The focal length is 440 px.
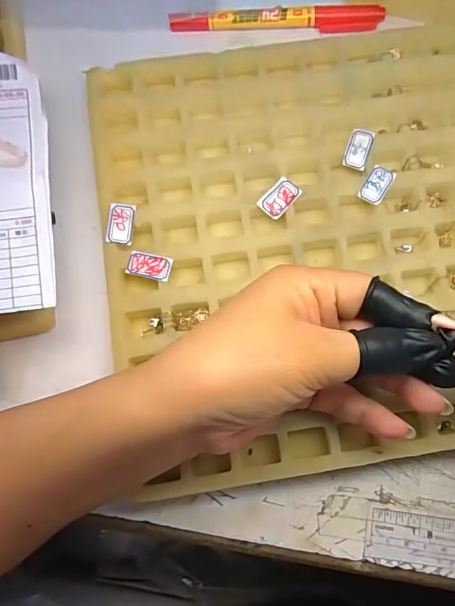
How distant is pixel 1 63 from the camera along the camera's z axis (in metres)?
0.274

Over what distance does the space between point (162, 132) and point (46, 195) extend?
0.084 meters

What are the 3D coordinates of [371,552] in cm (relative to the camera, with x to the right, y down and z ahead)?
(7.6, 13.1, 20.6)

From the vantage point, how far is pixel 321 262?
0.852ft

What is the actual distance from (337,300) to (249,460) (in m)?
0.100

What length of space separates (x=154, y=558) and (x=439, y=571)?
196 millimetres

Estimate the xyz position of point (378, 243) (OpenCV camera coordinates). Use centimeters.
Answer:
(8.8, -3.3, 25.0)

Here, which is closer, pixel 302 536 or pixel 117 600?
pixel 302 536

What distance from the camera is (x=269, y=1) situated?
0.339 meters

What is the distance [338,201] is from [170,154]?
104mm

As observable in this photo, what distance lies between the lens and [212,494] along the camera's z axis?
225mm

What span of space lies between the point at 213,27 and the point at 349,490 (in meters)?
0.311

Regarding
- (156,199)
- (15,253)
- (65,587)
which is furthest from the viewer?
(65,587)

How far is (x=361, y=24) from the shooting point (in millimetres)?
319

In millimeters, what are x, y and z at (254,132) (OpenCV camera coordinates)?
(19, -101, 284)

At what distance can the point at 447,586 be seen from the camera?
0.197 meters

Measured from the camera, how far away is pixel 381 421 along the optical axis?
19.1cm

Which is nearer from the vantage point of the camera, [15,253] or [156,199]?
[15,253]

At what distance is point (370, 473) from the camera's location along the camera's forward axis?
0.221 metres

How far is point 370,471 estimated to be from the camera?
22.2 cm

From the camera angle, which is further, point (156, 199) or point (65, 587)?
point (65, 587)

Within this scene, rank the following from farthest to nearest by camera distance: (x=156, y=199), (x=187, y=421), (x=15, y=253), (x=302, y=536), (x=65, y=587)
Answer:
1. (x=65, y=587)
2. (x=156, y=199)
3. (x=15, y=253)
4. (x=302, y=536)
5. (x=187, y=421)

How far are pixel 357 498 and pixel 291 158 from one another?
201mm
